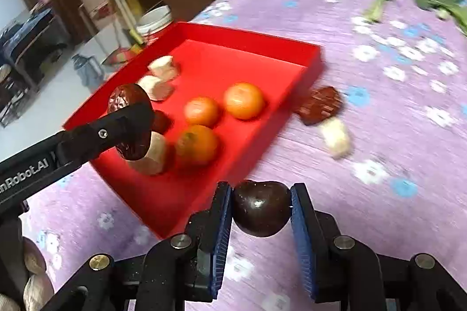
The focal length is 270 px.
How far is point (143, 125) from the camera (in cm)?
15.9
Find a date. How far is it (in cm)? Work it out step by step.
Pixel: (319, 104)
Edge pixels: (297, 115), (341, 94)
Apparent span = √((341 − 297)² + (115 − 94)²) = 49 px
Actual span ≈ 4.5 cm
Distance from the camera = focal length × actual span / apparent span = 270 × 4.5 / 49 = 24.8 cm
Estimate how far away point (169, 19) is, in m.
1.802
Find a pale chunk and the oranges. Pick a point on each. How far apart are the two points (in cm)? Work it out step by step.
Pale chunk: pixel (336, 138), depth ≈ 20.2 cm
Oranges: pixel (242, 100), depth ≈ 25.2 cm
Gap across the image ≈ 8.0 cm
Depth gap = 25.2 − 20.2 = 5.0 cm
Distance = √(gap across the image² + depth gap²) = √(8.0² + 5.0²) = 9.4 cm
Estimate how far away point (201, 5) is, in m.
1.574
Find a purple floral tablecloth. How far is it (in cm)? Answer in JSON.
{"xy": [436, 223], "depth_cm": 15.6}
